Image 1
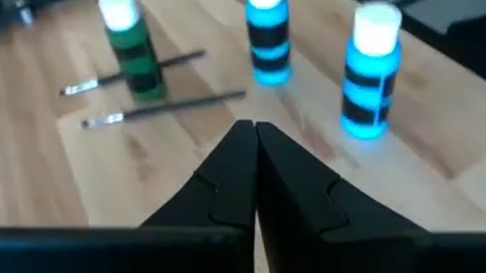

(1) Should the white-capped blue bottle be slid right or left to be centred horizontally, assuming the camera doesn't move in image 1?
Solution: left
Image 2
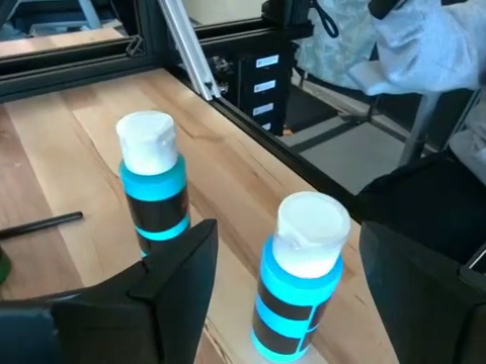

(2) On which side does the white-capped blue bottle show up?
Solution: left
